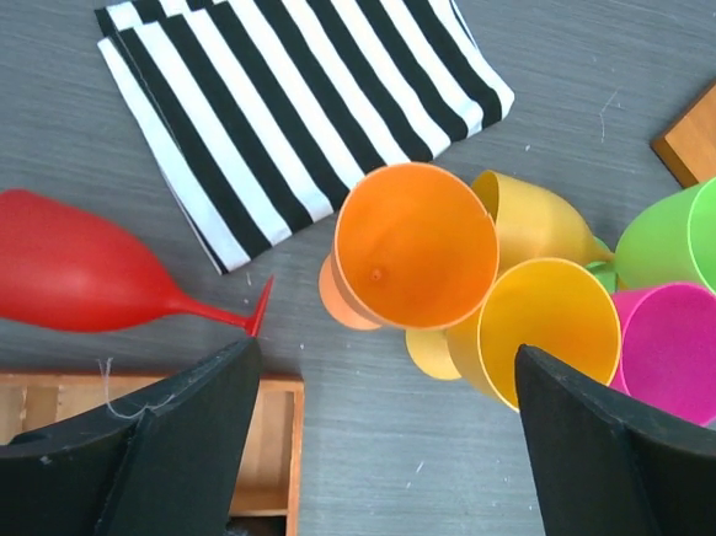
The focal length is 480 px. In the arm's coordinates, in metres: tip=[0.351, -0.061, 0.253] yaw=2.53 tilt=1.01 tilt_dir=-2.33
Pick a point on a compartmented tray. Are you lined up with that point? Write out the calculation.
Compartmented tray: pixel (33, 400)
Spot straight below the gripper: (322, 351)
Error right in the image ≈ -0.184 m
Error up in the image ≈ -0.032 m
Image right, in the arm's axes = (cos(yaw), sin(yaw)) = (cos(2.53), sin(2.53)) = (-0.819, 0.574)
Image up, in the arm's axes = (-sin(yaw), cos(yaw)) = (-0.574, -0.819)
Move = error right * image right + error up * image up = -0.184 * (-0.819, 0.574) + (-0.032) * (-0.574, -0.819) = (0.169, -0.079) m
Goal = tip + move = (0.351, -0.061) + (0.169, -0.079) = (0.520, -0.140) m
Distance to move = sqrt(0.169^2 + (-0.079)^2) = 0.187 m
Lined up (within 0.02 m)? 0.187 >= 0.02, so no
